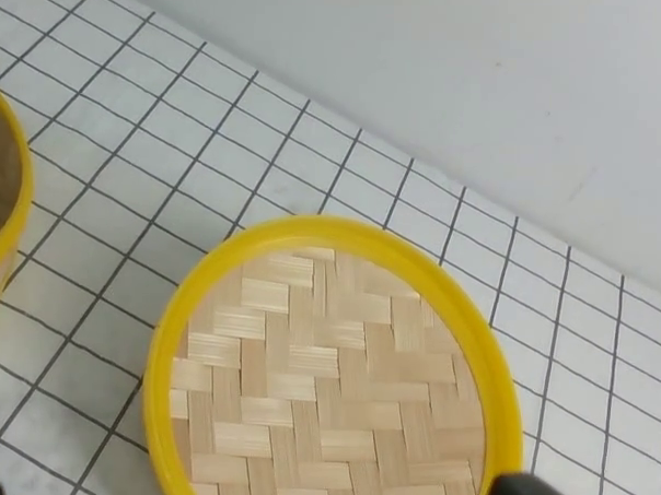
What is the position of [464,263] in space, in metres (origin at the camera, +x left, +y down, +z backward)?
(-0.099, 0.013, -0.761)

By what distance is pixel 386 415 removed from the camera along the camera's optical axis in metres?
0.58

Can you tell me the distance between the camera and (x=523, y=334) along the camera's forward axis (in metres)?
0.73

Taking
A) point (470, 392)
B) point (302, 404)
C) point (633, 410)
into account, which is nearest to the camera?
point (302, 404)

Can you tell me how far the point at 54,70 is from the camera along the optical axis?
0.71m

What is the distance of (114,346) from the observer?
56.6 centimetres

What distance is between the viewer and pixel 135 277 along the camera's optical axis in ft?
2.00

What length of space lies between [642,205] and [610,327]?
0.10m

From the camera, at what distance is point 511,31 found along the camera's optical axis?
2.464ft

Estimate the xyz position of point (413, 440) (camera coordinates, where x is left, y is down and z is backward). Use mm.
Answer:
(-47, 112, -580)

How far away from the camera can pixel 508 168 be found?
32.21 inches

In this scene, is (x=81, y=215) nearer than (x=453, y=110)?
Yes

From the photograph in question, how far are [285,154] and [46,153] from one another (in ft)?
0.62

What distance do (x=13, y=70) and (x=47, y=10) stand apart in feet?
0.28

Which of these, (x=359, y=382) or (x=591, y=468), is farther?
(x=591, y=468)

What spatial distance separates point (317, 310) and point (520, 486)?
473 millimetres

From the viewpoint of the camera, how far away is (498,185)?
0.83 metres

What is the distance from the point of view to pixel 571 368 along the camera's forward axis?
28.82 inches

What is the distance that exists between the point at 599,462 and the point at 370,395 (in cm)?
18.6

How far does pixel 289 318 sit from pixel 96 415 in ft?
0.41

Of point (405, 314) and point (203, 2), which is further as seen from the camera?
point (203, 2)

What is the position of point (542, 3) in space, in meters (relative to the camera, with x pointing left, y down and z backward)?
(-0.146, -0.171, -0.734)

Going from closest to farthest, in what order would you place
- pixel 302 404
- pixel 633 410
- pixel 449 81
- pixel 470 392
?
pixel 302 404 < pixel 470 392 < pixel 633 410 < pixel 449 81
